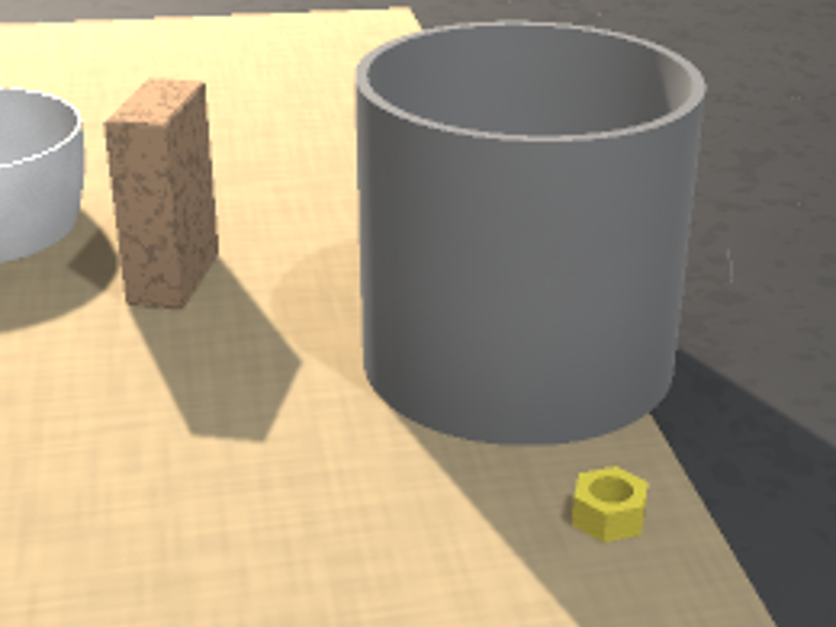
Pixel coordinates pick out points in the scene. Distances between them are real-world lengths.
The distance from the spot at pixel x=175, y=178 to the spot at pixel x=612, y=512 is 16 cm.
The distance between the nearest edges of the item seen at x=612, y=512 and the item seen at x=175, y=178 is 14 cm.
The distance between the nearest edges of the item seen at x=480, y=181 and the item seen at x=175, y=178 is 6 cm.
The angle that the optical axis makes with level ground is 29 degrees.
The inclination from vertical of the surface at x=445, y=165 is 0 degrees.
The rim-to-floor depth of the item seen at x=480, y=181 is 8 cm.
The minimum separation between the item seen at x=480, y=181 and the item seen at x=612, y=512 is 2 cm.
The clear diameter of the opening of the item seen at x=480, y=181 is 8 cm.
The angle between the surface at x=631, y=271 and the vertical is 0 degrees.
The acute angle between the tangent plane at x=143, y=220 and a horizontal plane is 90 degrees.
